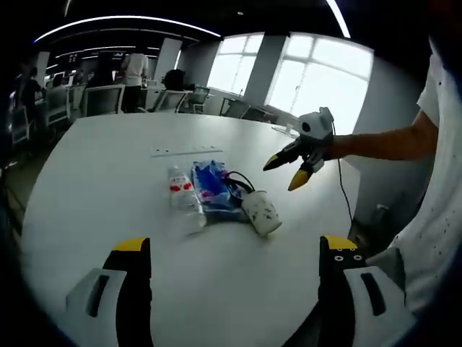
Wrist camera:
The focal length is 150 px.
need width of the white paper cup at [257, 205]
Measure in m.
0.054 meters.
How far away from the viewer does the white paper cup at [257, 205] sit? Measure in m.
0.308 meters.
